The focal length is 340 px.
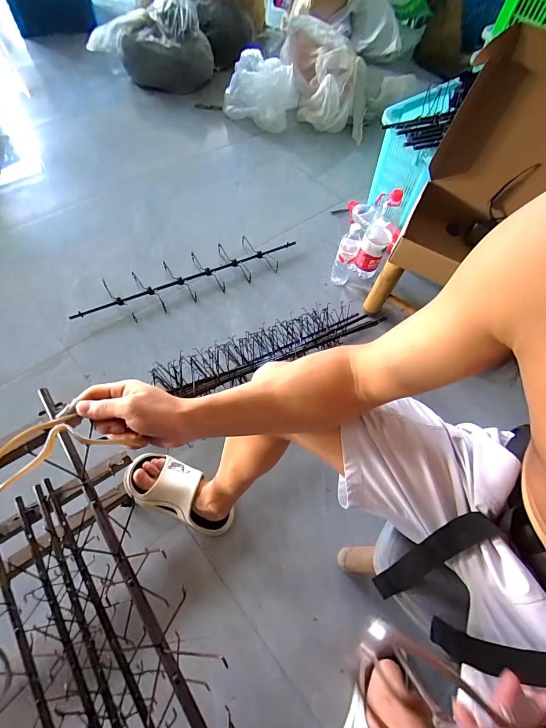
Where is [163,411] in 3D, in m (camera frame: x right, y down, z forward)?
(-0.112, 0.049, 0.341)

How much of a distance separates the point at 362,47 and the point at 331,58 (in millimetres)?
579

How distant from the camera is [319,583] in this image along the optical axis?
0.679 m

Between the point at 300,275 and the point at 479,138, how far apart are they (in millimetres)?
535

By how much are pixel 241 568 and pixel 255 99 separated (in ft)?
4.972

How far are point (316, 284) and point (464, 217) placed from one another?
0.414 meters

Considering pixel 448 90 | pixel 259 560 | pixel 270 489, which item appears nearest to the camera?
pixel 259 560

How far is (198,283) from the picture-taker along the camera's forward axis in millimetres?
975

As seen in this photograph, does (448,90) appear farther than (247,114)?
No

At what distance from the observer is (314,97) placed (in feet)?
4.389

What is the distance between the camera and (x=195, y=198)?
1181 millimetres

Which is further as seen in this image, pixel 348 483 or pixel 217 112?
pixel 217 112

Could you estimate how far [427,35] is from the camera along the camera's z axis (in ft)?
5.363

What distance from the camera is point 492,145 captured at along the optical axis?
2.521 feet

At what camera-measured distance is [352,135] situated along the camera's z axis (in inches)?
55.97

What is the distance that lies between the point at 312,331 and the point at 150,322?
44.2 centimetres

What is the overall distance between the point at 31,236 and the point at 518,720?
1.345 meters

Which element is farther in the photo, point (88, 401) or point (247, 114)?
point (247, 114)

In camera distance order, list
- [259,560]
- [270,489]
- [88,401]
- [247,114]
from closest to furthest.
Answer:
[88,401], [259,560], [270,489], [247,114]

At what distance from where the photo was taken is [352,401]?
0.387 m

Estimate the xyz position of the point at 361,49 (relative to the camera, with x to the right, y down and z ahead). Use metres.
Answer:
(0.451, -1.592, 1.699)

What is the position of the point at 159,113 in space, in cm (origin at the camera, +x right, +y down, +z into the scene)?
(-44.5, -97.7, 131.1)

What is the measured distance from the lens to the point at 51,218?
1.041 metres
